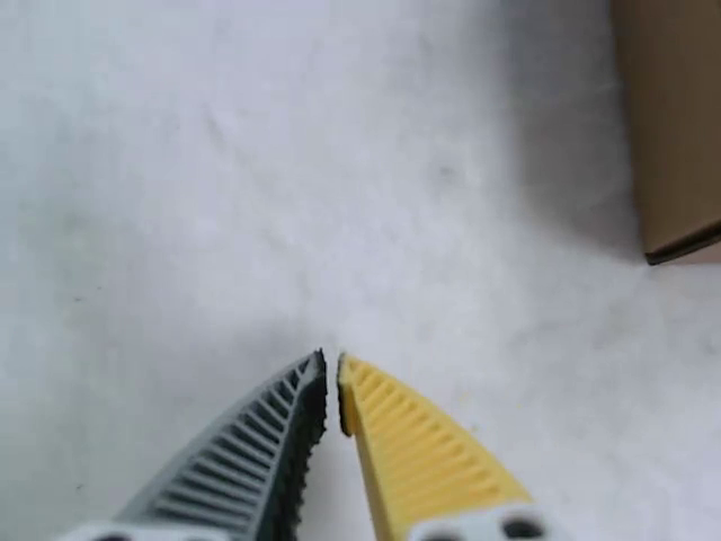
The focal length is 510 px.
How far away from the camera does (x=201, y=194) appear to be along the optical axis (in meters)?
0.19

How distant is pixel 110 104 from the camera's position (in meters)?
0.20

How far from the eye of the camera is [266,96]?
19.2 centimetres

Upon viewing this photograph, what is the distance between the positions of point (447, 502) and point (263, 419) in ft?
0.14

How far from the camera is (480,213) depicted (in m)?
0.18

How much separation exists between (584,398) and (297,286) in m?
0.10

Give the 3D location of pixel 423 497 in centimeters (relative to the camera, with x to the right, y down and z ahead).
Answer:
(1.3, 4.0, 8.9)

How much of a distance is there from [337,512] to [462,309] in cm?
8.1

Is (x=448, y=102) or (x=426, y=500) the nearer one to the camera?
(x=426, y=500)

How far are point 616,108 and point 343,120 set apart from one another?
9.7cm

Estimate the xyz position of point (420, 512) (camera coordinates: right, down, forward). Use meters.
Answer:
(0.012, 0.041, 0.086)

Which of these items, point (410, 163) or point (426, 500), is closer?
point (426, 500)

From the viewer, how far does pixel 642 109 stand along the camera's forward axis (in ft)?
0.56

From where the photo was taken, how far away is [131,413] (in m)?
0.18

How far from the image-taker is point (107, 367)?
0.612 ft

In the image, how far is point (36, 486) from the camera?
0.18m

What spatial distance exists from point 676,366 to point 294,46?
0.573 ft

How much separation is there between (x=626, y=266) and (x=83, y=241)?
194mm

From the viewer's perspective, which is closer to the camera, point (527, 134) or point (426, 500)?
point (426, 500)

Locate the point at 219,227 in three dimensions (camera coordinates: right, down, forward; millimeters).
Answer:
(-48, -14, 189)

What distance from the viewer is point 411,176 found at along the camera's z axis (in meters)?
0.18
